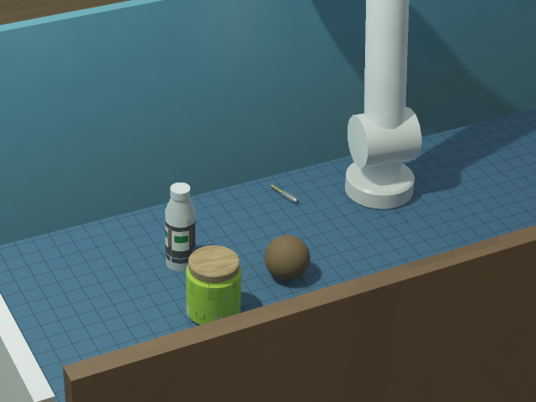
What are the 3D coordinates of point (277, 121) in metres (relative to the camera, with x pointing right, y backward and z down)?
(0.018, -2.432, -0.146)

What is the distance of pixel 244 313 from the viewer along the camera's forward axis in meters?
1.166

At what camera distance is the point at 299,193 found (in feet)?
7.372

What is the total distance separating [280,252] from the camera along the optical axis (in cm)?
200.9

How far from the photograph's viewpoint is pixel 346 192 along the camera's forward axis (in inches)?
88.41

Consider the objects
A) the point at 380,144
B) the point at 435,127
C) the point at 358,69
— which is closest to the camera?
the point at 380,144

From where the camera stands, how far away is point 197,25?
2.237m

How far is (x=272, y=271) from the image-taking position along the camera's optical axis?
2.024 metres

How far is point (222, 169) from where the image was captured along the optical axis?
7.983ft

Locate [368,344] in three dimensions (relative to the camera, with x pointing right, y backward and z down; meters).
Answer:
(0.093, -1.239, 0.134)

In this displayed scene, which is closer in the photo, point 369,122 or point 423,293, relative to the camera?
point 423,293

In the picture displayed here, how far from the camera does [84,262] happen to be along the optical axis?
207.1 centimetres

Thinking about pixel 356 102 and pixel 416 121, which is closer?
pixel 416 121

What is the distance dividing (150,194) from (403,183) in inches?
18.45

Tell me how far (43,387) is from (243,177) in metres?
1.236

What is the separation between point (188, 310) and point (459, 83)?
89.4 centimetres

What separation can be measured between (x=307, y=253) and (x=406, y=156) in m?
0.276
